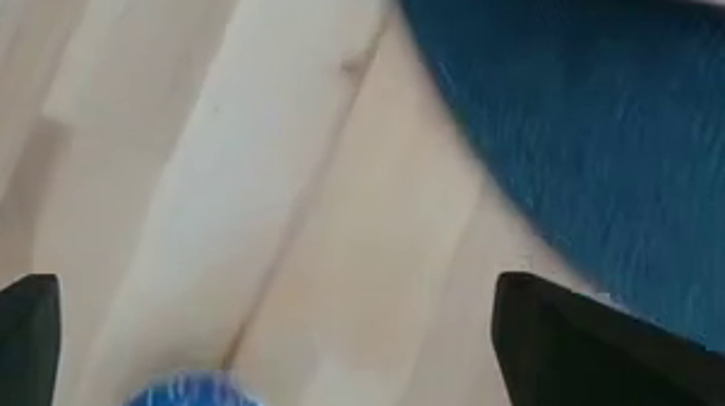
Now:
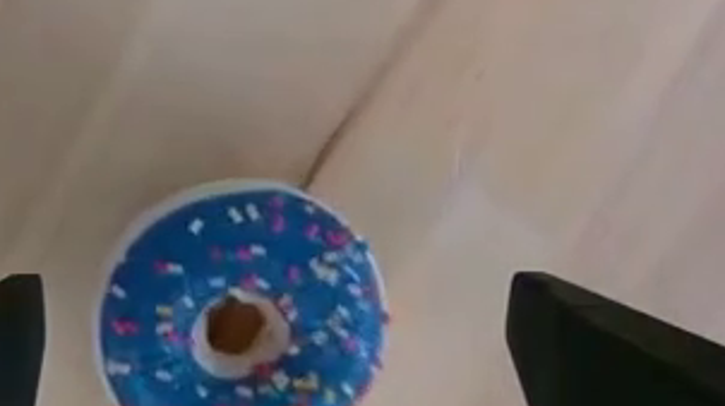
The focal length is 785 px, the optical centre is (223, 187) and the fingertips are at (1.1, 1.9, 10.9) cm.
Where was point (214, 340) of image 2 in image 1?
out of view
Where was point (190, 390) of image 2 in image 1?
out of view
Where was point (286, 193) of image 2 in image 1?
[206, 375]
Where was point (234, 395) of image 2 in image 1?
out of view
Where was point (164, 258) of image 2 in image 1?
out of view
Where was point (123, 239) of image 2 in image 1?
out of view
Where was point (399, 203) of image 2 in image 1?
[284, 372]
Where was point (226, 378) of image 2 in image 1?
out of view
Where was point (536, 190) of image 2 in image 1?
[372, 351]
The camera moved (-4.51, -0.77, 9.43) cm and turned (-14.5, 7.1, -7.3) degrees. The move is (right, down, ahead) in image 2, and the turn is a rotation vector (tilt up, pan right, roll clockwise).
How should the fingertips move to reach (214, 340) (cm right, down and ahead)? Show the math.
Same point in image 1: out of view, so can't triangulate
Estimated depth ≈ 13.0 cm
Right of the camera = (x - centre x) · depth / focal length = (214 - 223) · 13.0 / 785 = -0.1 cm
Down from the camera = (y - centre y) · depth / focal length = (340 - 187) · 13.0 / 785 = 2.5 cm
Offset = (right, down, depth) - fingertips = (-0.1, 2.5, 13.0) - (1.1, 1.9, 10.9) = (-1.2, 0.6, 2.1) cm
Between the fingers? no
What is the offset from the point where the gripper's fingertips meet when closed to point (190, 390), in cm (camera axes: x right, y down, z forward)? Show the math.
Same point in image 1: out of view, so can't triangulate
Estimated depth ≈ 12.4 cm
Right of the camera = (x - centre x) · depth / focal length = (190 - 223) · 12.4 / 785 = -0.5 cm
Down from the camera = (y - centre y) · depth / focal length = (390 - 187) · 12.4 / 785 = 3.2 cm
Offset = (right, down, depth) - fingertips = (-0.5, 3.2, 12.4) - (1.1, 1.9, 10.9) = (-1.6, 1.3, 1.5) cm
Between the fingers? maybe
